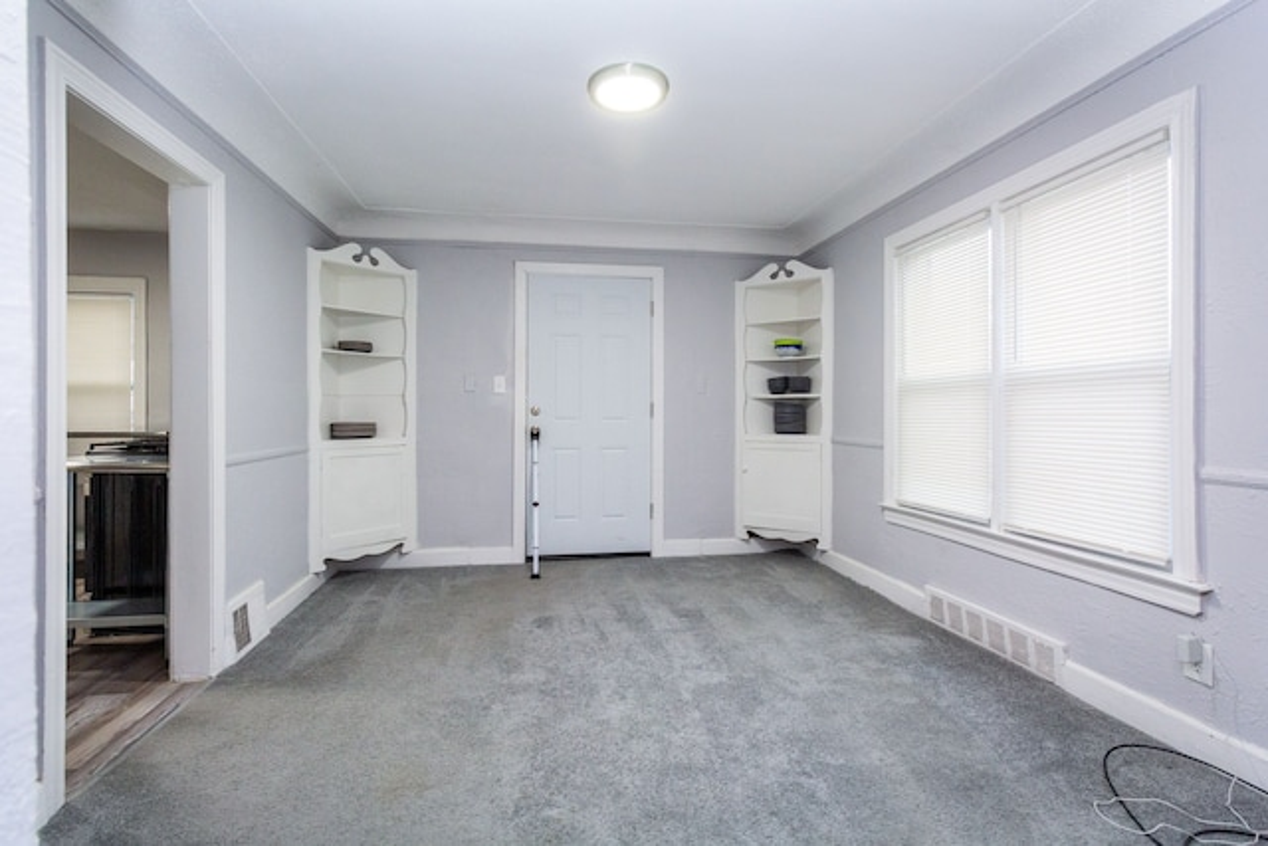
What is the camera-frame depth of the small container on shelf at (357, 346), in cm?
384.6
